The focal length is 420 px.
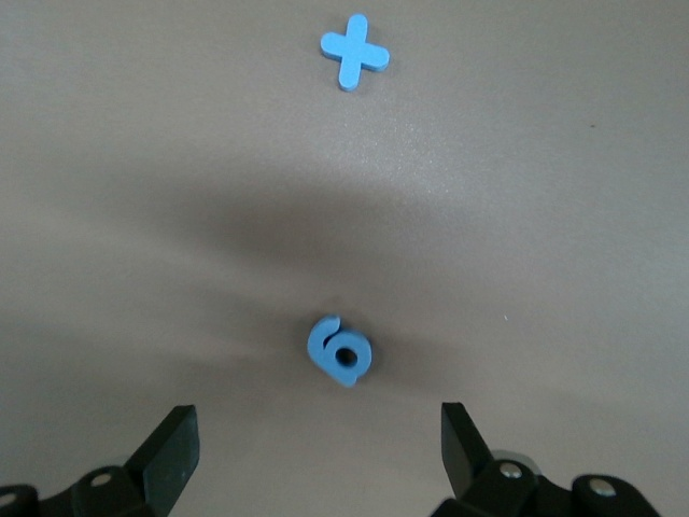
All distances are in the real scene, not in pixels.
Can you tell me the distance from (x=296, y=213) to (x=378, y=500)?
0.156 metres

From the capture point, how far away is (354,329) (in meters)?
0.204

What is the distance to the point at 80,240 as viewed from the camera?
0.644 ft

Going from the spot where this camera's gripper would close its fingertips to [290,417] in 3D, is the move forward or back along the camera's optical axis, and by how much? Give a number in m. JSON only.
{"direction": "forward", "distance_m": 0.048}

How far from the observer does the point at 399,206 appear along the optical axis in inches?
7.65

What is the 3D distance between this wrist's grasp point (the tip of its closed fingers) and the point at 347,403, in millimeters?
49

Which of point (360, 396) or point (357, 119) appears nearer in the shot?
point (357, 119)

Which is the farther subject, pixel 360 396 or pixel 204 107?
pixel 360 396

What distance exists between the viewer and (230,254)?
19.8 centimetres

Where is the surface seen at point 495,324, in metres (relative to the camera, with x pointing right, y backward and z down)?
(0.073, -0.204, 0.032)

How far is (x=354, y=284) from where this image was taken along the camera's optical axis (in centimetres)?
20.0

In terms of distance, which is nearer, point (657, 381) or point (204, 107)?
point (204, 107)

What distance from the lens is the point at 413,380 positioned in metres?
0.208

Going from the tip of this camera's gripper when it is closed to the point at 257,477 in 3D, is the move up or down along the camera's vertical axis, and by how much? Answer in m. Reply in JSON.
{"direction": "down", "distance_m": 0.054}

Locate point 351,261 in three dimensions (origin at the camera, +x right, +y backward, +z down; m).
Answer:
(0.002, -0.199, 0.000)

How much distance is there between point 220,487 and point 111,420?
6.6 centimetres

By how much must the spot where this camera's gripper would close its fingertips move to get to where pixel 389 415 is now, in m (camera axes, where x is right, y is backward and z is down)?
(0.032, -0.048, 0.019)

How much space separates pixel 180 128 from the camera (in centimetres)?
18.8

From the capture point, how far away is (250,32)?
182 millimetres

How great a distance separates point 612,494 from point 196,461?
12.7 centimetres

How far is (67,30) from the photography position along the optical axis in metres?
0.181

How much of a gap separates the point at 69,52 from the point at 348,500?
0.834ft

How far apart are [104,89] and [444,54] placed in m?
0.152

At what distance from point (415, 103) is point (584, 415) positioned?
0.177 metres

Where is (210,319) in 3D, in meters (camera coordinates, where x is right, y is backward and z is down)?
(-0.067, -0.203, 0.029)
